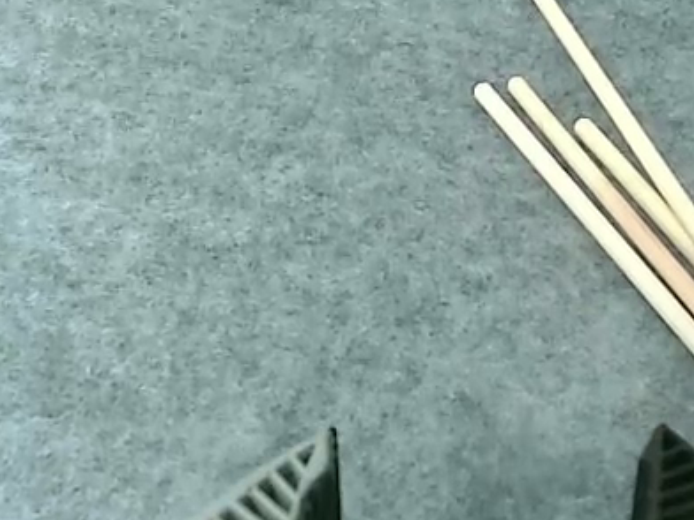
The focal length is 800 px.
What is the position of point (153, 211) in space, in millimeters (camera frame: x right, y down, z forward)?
(-53, -13, 231)

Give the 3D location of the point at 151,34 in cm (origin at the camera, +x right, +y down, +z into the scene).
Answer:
(-6.0, -6.9, 26.1)

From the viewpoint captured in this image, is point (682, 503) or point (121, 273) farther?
point (121, 273)

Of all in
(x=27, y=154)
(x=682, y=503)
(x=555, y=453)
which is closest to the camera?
(x=682, y=503)

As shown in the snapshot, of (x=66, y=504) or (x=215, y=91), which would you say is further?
(x=215, y=91)

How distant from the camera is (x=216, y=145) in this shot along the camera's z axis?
238mm

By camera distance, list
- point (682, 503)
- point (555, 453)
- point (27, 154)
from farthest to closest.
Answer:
point (27, 154)
point (555, 453)
point (682, 503)

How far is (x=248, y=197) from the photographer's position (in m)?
0.23

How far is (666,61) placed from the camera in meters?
0.24

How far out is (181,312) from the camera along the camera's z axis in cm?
21.6

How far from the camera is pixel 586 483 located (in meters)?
0.18

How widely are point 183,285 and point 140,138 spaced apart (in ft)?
0.17

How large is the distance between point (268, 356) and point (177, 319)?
2.7 centimetres

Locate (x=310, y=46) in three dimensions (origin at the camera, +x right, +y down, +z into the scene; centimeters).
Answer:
(-1.1, -6.6, 25.6)

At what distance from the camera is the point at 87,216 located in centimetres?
23.3

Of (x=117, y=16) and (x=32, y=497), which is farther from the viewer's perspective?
(x=117, y=16)

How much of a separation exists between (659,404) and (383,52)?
13.5 cm

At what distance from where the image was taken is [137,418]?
203 millimetres

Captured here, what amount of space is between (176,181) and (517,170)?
9.7 cm

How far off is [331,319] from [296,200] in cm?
3.8

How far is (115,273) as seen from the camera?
0.22m

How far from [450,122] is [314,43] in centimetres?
5.3

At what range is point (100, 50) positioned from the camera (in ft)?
0.85
